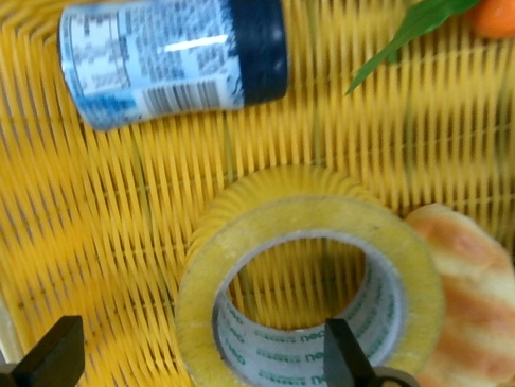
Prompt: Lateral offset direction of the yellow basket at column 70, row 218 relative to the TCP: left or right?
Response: Left

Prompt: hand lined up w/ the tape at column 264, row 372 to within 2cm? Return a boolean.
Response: False

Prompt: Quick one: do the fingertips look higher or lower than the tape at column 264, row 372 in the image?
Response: Higher

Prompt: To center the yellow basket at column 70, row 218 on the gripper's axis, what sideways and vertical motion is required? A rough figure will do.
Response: Left 7cm, up 4cm

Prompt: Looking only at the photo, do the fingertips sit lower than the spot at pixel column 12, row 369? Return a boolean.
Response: False

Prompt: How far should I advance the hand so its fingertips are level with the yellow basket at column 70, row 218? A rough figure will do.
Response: 4cm

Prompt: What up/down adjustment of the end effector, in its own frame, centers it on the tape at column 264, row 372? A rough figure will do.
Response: Down 3cm

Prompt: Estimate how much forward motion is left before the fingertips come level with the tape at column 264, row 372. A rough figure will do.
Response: 2cm

